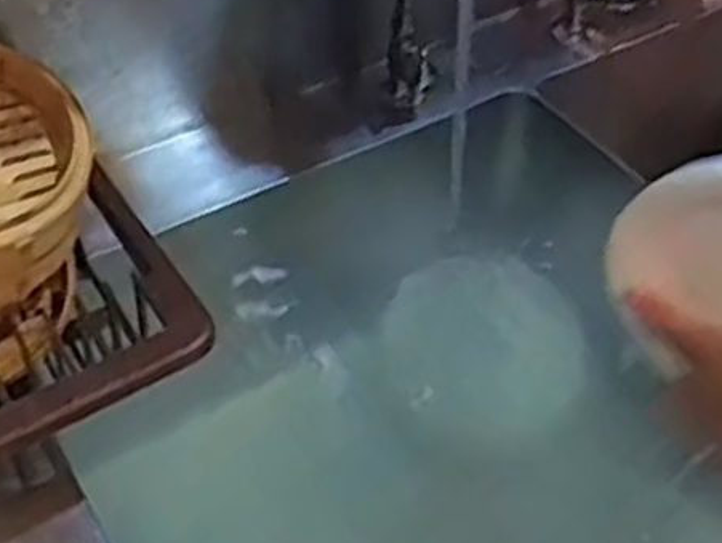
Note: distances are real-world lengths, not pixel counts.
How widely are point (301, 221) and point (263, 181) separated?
0.708 ft

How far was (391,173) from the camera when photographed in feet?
3.422

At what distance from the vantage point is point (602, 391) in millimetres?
836

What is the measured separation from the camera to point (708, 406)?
675mm

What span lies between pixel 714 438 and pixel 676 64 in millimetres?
872

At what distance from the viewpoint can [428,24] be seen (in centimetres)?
90.1

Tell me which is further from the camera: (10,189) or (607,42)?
(607,42)

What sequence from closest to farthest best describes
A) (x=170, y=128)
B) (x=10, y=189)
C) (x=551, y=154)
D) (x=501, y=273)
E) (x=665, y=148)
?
(x=10, y=189) → (x=501, y=273) → (x=170, y=128) → (x=551, y=154) → (x=665, y=148)

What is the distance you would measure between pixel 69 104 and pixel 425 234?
449mm

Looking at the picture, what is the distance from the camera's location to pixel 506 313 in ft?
2.589

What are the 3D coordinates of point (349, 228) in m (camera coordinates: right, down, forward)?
(-0.012, -0.045, 1.089)

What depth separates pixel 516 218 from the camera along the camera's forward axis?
994 millimetres

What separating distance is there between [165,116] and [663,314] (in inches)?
17.21

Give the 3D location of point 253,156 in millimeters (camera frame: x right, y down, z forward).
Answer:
(-100, -108, 985)

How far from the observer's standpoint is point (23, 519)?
667 mm

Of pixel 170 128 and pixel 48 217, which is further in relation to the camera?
pixel 170 128

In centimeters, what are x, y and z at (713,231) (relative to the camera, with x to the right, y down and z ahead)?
(20.2, -2.4, 62.0)

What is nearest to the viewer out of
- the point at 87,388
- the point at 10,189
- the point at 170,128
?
the point at 87,388

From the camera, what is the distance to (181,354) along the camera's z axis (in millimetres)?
605

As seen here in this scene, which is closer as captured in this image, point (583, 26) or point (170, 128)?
point (170, 128)

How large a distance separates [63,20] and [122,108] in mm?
91

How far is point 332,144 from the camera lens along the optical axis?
0.968 m

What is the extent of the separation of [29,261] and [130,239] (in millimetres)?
69
